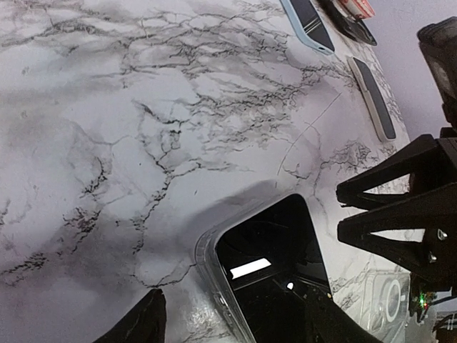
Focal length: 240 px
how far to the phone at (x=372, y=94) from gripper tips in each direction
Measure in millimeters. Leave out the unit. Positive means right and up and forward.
(219, 70, 287)
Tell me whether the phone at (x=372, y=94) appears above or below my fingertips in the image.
above
